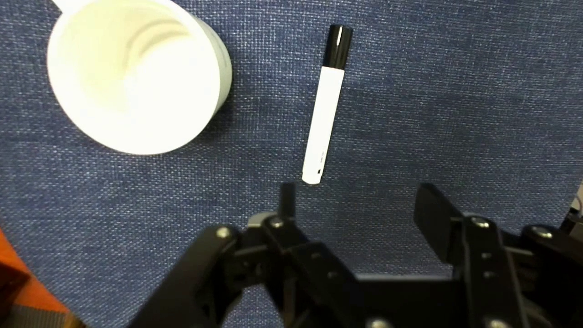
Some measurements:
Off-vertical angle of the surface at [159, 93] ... 88°
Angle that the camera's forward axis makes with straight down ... 19°
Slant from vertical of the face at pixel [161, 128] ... 21°
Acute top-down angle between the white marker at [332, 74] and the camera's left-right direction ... 80°
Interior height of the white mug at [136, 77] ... 9.7 centimetres
